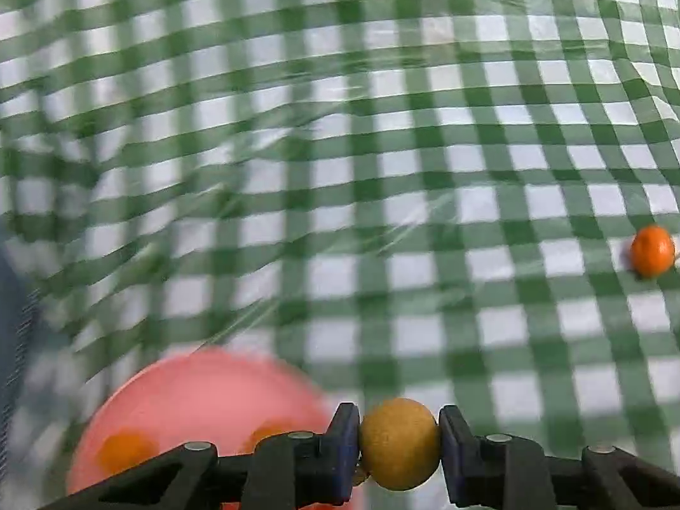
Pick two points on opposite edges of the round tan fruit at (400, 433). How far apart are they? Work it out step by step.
Physical size ≈ 2.7 cm
Edge pixels: (400, 397), (400, 491)
Size in the image = 491 − 397 = 94 px
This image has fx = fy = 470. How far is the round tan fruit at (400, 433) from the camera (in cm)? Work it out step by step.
Distance = focal length × physical size ÷ size in the image = 470 × 2.7 ÷ 94 = 13.5 cm
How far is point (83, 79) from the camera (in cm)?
35.9
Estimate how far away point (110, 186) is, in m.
0.393
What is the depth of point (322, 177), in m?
0.412
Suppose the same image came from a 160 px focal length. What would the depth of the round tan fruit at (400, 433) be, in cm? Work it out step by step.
Distance = focal length × physical size ÷ size in the image = 160 × 2.7 ÷ 94 = 4.6 cm
